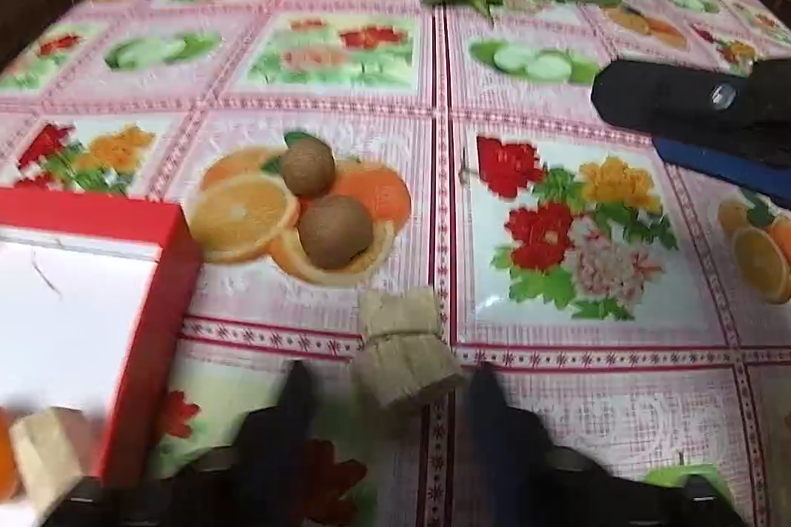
the small brown fruit seen at (337,225) width (real): 25 mm
depth reading for the red-walled white-floored cardboard tray seen at (61,302): 134 mm
